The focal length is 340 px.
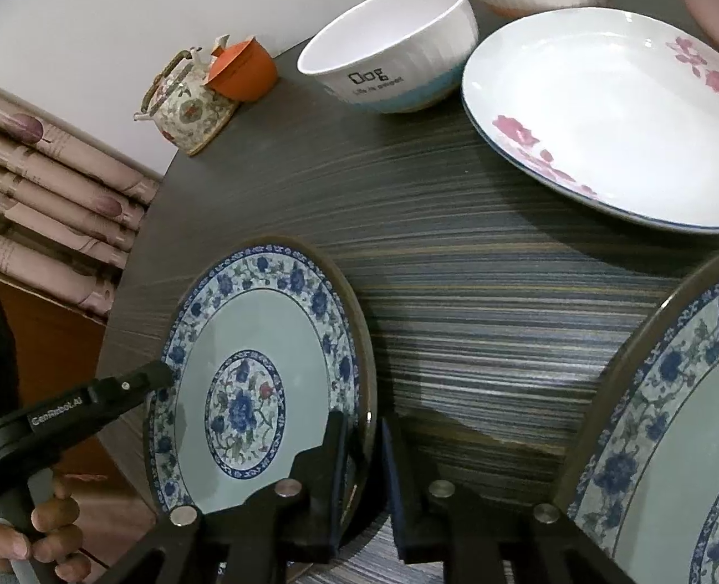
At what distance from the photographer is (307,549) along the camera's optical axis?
5.9cm

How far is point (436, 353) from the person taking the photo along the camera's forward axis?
0.435 ft

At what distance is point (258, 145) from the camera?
0.299 metres

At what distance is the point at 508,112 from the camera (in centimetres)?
13.8

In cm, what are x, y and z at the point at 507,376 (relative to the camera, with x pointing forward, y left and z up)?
(11.4, -5.4, -3.0)

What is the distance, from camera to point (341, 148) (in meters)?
0.218

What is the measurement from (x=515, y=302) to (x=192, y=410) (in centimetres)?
19.8

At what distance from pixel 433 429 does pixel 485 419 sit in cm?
2.1

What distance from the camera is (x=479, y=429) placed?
0.367 ft

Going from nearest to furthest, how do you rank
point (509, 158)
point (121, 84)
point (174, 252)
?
point (509, 158), point (174, 252), point (121, 84)

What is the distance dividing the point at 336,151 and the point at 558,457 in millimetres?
215

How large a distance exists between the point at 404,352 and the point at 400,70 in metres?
0.135

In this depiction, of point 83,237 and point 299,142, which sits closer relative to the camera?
point 299,142

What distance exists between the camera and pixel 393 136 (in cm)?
19.5

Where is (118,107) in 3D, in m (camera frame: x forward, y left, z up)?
(0.536, 0.528, 0.427)

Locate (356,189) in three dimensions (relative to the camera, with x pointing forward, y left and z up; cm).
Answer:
(19.4, 0.2, 6.0)

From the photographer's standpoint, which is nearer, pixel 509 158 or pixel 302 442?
pixel 509 158

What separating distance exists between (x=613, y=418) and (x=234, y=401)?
0.591 ft

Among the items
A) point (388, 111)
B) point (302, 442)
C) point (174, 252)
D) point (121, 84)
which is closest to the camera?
point (302, 442)

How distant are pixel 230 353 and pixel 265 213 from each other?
105 mm

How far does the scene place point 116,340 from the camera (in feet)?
1.188

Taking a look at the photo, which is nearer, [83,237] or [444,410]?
[444,410]

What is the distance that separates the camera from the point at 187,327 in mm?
218
